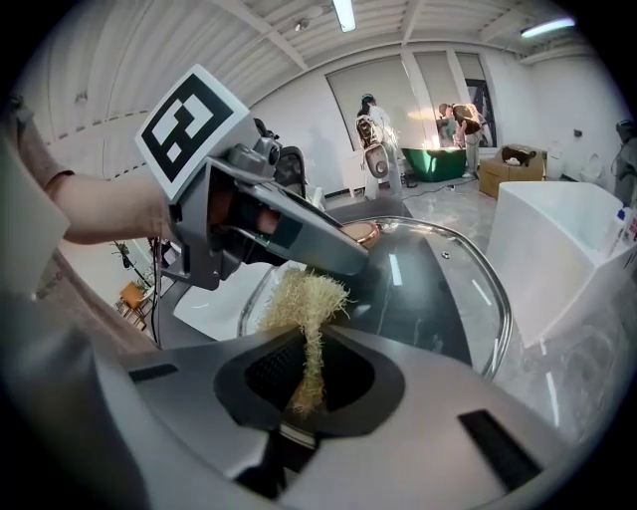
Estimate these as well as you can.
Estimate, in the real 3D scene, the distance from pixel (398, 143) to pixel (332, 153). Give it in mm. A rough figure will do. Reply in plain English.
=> 1353 mm
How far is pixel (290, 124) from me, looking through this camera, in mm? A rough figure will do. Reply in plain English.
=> Roughly 2573 mm.
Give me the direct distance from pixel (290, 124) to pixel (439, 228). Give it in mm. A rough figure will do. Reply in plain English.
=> ~3636 mm
